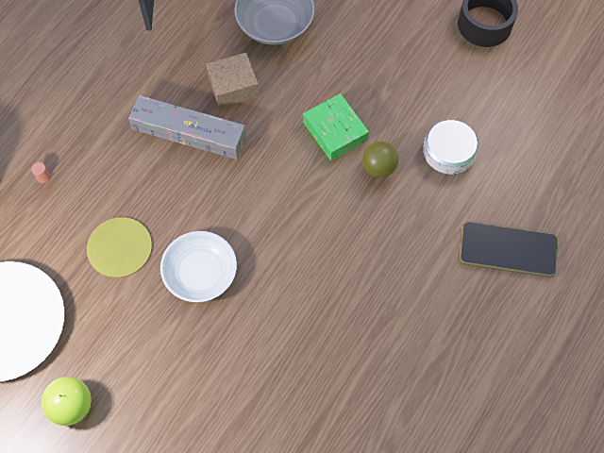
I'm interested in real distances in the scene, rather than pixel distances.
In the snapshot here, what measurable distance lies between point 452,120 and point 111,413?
0.687 metres

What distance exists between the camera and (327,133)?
1.377m

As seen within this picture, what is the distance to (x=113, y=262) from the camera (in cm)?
131.5

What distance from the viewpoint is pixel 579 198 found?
4.474 feet

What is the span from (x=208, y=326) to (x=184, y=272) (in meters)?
0.092

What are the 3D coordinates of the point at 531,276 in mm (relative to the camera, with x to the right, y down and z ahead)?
(348, 75, 1311)

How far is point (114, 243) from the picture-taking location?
4.359ft

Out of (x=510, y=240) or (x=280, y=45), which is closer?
(x=510, y=240)

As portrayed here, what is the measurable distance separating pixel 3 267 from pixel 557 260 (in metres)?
0.836

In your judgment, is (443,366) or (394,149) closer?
(443,366)

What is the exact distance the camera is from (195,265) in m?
1.314

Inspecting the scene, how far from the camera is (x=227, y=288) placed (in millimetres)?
1303

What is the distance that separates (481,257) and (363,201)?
201 millimetres

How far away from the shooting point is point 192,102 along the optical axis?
143.5cm

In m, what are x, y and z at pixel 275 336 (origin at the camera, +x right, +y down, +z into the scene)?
(-0.040, 0.162, 1.273)

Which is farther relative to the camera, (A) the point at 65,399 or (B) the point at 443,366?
(B) the point at 443,366

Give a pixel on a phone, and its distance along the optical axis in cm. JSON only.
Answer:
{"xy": [509, 249], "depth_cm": 132.0}

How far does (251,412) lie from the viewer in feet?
4.028
